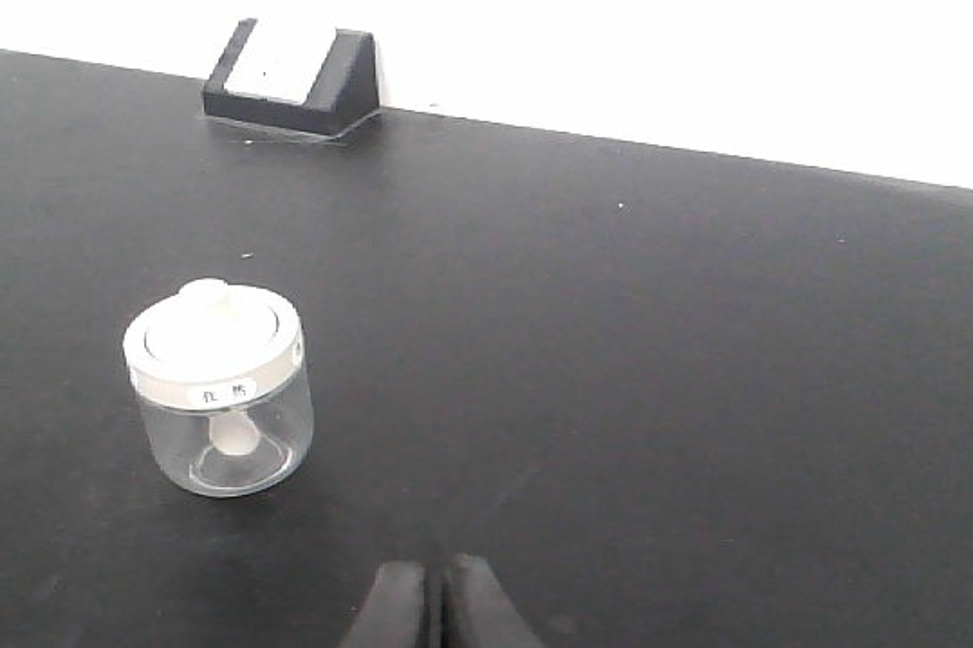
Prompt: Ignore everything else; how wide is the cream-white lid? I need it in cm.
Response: ~7.7cm.

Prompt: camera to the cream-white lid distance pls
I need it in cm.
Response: ~40.1cm.

